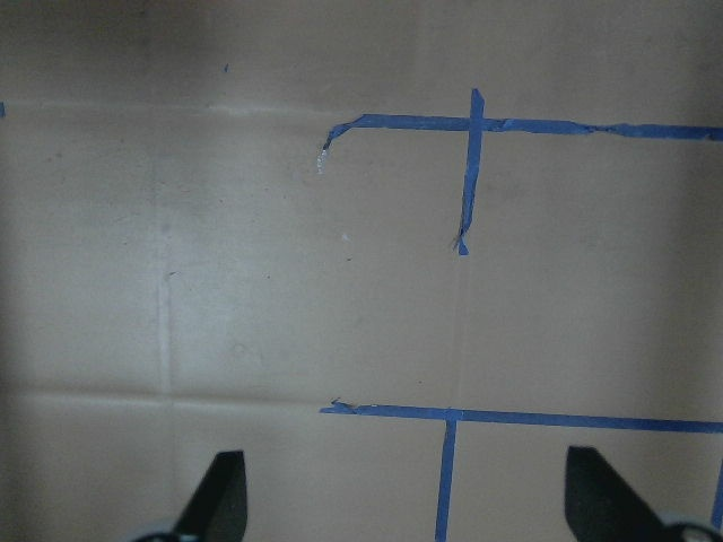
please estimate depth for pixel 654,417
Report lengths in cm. 44.6
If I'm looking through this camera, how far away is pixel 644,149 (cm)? 40.5
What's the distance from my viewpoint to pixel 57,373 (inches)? 18.1
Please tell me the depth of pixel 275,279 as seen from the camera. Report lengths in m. 0.436
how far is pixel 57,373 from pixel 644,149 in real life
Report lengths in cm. 52.2
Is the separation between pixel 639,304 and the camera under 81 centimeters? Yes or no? yes
